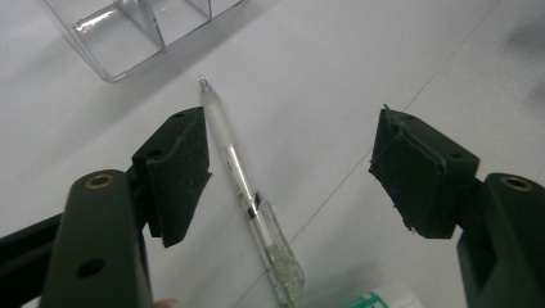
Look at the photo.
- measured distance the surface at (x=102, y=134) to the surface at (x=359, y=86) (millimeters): 169
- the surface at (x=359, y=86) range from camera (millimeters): 195
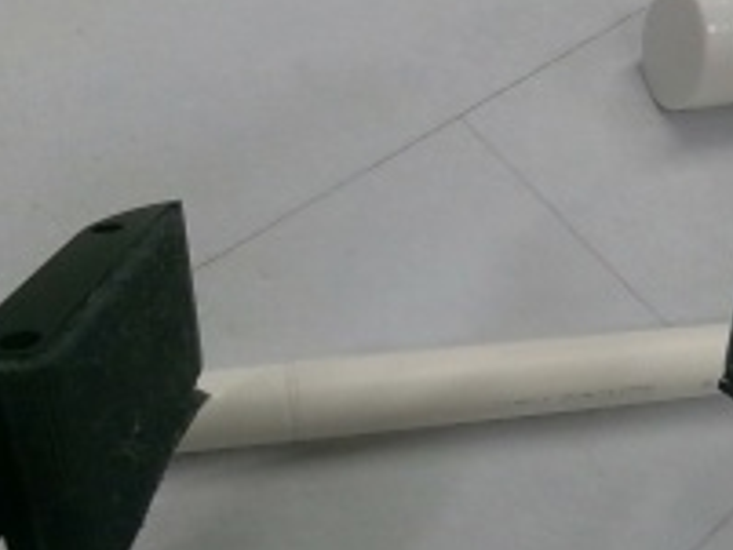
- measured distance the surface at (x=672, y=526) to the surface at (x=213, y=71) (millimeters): 127
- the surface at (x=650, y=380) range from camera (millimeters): 134
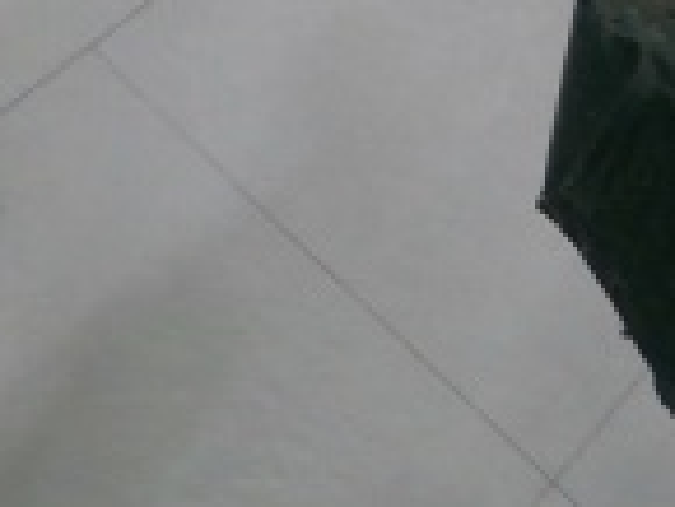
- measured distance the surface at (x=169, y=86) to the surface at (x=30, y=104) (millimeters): 22
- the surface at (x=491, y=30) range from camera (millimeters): 169
